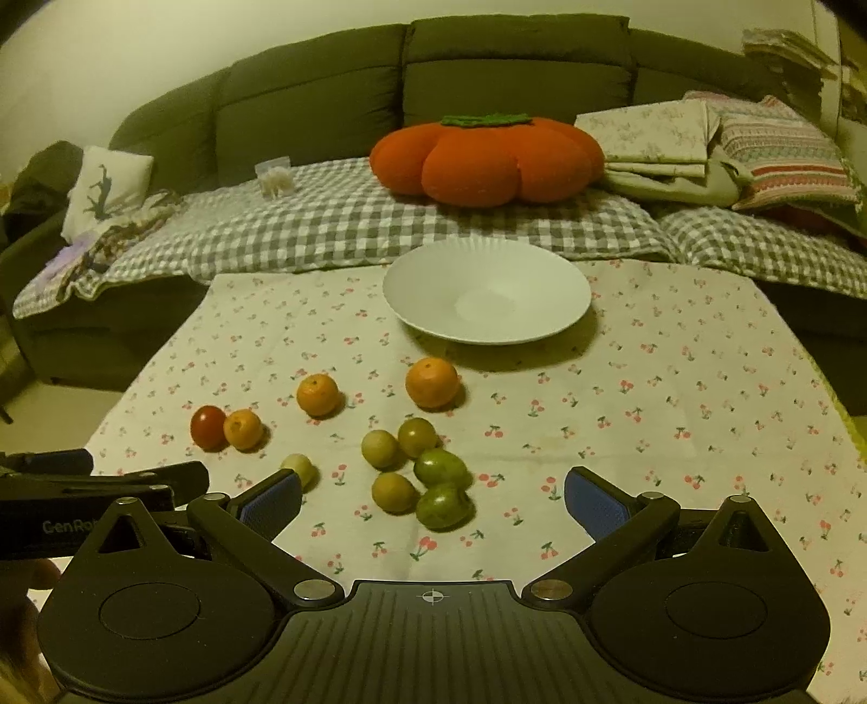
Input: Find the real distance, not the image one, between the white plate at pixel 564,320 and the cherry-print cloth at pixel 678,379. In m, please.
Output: About 0.120 meters.
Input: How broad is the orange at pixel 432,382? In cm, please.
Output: About 4.1 centimeters, judging by the image.
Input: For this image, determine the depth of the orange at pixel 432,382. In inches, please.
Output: About 12.1 inches from the camera.
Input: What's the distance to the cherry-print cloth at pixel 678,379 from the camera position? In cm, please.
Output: The depth is 31.6 centimeters.
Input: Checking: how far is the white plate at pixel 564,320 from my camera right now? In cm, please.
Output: Roughly 35.0 centimeters.
